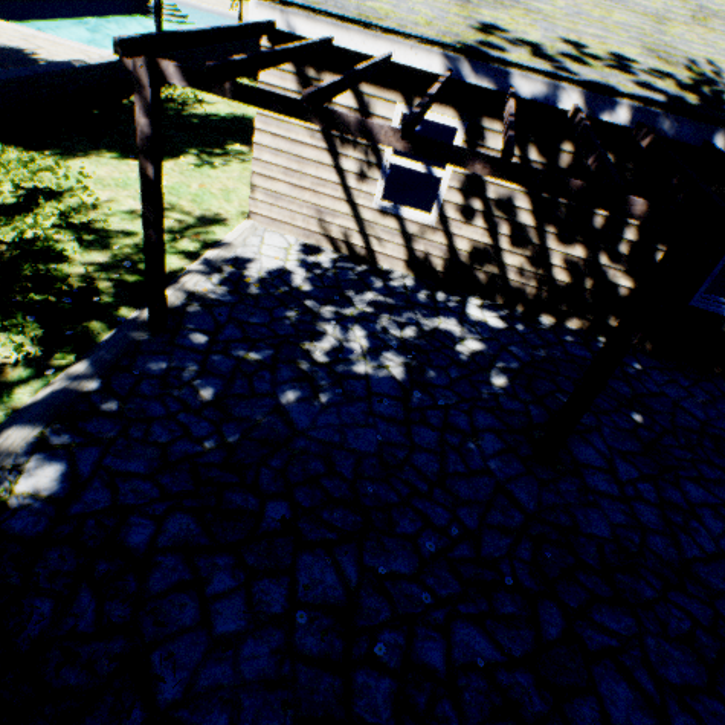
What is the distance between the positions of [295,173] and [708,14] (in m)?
9.33

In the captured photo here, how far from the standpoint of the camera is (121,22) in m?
23.9

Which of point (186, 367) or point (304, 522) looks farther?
point (186, 367)

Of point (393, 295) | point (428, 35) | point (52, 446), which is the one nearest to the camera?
point (52, 446)

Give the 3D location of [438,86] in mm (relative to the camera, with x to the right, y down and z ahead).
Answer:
(788, -2865, 4779)

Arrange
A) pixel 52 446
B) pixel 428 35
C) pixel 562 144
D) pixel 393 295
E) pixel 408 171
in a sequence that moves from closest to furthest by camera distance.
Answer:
pixel 52 446, pixel 428 35, pixel 562 144, pixel 393 295, pixel 408 171

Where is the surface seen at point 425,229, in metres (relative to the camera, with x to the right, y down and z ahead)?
(0.99, -2.14, 7.61)

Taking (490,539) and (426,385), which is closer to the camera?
(490,539)

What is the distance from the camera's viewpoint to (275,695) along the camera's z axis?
3590mm

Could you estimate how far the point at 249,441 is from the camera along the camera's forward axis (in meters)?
5.03

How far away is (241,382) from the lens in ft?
18.3

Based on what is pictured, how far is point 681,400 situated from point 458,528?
175 inches

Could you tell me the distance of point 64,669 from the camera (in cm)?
343

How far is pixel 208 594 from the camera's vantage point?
395 centimetres

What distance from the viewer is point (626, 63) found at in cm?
629

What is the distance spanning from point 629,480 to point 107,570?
17.5ft

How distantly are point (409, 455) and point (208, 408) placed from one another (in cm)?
220

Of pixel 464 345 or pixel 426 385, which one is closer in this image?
pixel 426 385

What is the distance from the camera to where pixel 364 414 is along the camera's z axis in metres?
5.63

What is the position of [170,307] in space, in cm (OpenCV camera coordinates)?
(-248, -73, 625)

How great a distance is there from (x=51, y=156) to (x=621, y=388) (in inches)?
411

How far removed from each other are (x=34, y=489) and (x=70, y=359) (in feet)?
5.23

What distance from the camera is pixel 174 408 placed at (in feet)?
16.9
